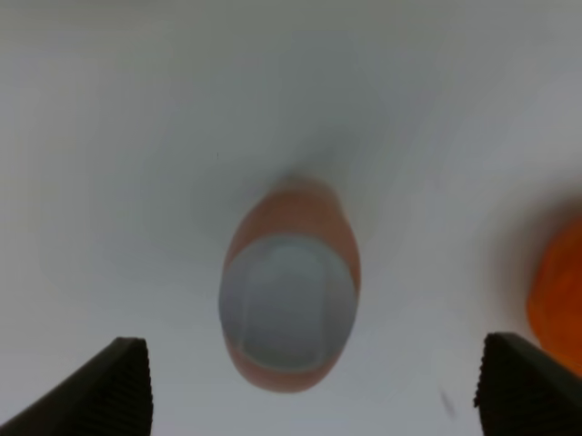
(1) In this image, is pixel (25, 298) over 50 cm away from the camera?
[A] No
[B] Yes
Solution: A
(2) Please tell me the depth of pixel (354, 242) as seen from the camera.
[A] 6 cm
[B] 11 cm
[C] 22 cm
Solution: C
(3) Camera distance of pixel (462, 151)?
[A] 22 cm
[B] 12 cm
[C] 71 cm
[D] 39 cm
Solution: A
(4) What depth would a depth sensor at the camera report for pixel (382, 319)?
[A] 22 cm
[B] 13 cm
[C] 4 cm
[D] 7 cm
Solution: A
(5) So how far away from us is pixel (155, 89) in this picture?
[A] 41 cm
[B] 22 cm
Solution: B
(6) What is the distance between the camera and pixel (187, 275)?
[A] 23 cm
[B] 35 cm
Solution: A
